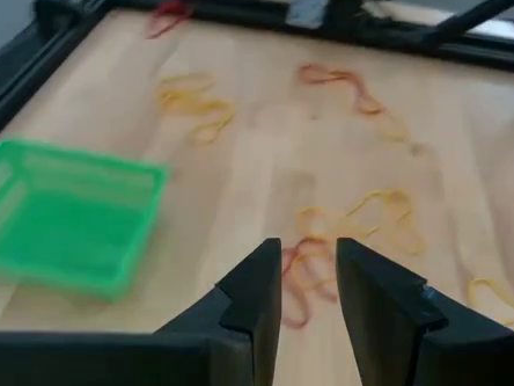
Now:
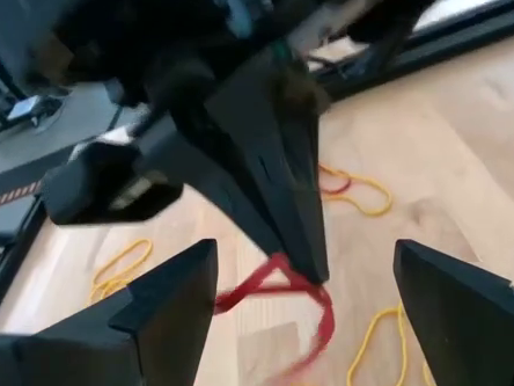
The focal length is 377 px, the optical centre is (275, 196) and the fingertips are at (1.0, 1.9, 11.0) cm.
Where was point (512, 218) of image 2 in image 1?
[472, 180]
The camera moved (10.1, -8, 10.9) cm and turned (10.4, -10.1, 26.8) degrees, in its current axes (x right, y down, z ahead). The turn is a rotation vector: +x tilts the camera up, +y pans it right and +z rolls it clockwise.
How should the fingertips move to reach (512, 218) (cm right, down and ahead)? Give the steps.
In image 1: (472, 180)
Lens distortion: small
With the camera's turn undone = (472, 180) rotated by (-10.4, 10.1, -26.8) degrees = (544, 136)
Parallax in y = 136 - 218 = -82 px
Pixels from centre = 136 - 196 = -60 px
Depth = (focal length * move down - pixels from centre * move ahead) / parallax = (377 * (-8) - (-60) * 10.9) / (-82) = (-3016 - (-654)) / (-82) = -2362 / (-82) = 28.8 cm
Right of the camera: about 18.3 cm
Down from the camera: about 1.7 cm
Offset = (right, down, depth) - fingertips = (18.3, 1.7, 28.8) - (1.0, 1.9, 11.0) = (17.3, -0.2, 17.8) cm
Would the fingertips close on that exact spot? no
